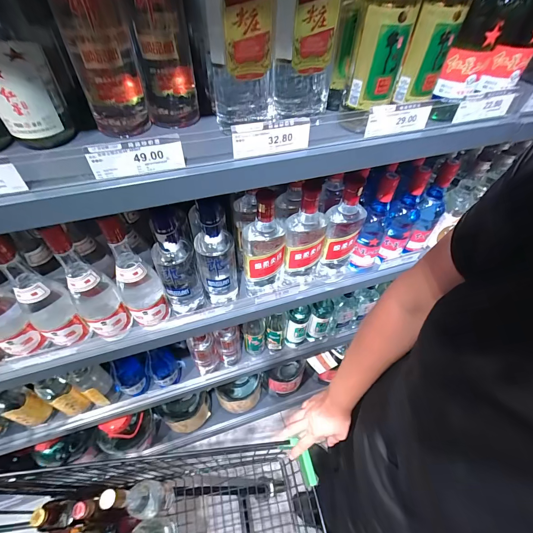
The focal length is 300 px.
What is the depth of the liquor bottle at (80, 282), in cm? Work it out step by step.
Endpoints: (57, 224), (118, 337)
Physical span ≈ 21.2 cm
Span in the image = √((118 - 57)² + (337 - 224)²) = 128 px
Depth = focal length × physical span / span in the image = 300 × 21.2 / 128 = 49.7 cm
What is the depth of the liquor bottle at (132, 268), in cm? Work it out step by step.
Endpoints: (105, 217), (159, 324)
Physical span ≈ 20.5 cm
Span in the image = √((159 - 105)² + (324 - 217)²) = 120 px
Depth = focal length × physical span / span in the image = 300 × 20.5 / 120 = 51.2 cm
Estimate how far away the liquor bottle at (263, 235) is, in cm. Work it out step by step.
Endpoints: (263, 188), (263, 293)
Physical span ≈ 19.8 cm
Span in the image = 293 - 188 = 105 px
Depth = focal length × physical span / span in the image = 300 × 19.8 / 105 = 56.6 cm
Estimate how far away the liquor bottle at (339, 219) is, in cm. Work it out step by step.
Endpoints: (361, 174), (321, 276)
Physical span ≈ 21.8 cm
Span in the image = √((361 - 321)² + (276 - 174)²) = 110 px
Depth = focal length × physical span / span in the image = 300 × 21.8 / 110 = 59.5 cm
